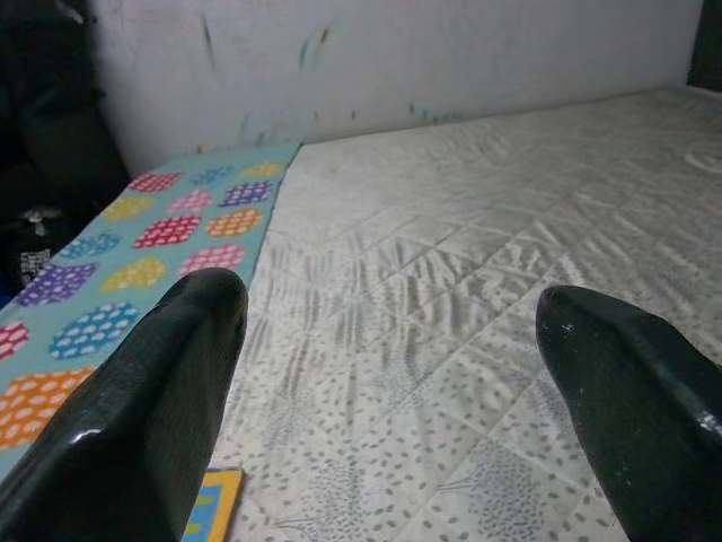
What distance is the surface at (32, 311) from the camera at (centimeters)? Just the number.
83.3

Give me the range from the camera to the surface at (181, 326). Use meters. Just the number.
0.073

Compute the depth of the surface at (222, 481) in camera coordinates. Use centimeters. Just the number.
45.8

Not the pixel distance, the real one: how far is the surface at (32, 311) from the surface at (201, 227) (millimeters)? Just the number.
358

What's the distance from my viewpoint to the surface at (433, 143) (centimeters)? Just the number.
130.5

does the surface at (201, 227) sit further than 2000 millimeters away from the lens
no

